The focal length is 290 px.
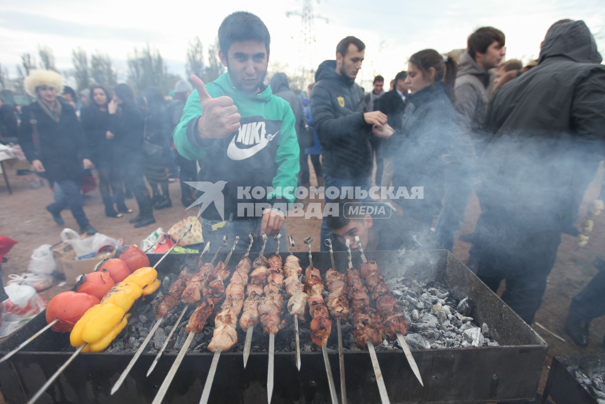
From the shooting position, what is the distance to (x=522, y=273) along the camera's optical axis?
2721 mm

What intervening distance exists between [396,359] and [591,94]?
2.43m

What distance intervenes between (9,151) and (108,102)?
18.2 feet

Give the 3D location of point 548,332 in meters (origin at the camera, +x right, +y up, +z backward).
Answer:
(2.76, -1.47, -3.20)

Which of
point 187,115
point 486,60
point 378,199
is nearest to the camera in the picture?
point 187,115

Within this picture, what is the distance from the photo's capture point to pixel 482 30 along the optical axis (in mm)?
3557

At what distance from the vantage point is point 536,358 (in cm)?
154

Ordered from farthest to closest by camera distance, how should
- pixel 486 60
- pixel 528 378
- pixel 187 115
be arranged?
pixel 486 60, pixel 187 115, pixel 528 378

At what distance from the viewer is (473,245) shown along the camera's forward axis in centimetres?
335

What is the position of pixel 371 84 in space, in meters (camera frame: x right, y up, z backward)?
(2.82, 4.82, -11.73)

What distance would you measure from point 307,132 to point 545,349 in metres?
5.48

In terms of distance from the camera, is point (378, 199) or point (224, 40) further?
point (378, 199)

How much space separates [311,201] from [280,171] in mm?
4802

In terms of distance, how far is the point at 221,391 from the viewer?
1.55 metres

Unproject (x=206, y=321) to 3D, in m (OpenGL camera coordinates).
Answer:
(-0.67, -0.84, -2.01)

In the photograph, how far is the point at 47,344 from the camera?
1786 millimetres

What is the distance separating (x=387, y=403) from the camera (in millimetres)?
1258

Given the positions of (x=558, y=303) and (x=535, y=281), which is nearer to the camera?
(x=535, y=281)

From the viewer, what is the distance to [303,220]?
656cm

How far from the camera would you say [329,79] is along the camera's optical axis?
385 cm

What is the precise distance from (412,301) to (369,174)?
2.29m

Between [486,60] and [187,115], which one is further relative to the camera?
[486,60]

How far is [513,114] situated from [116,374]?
140 inches
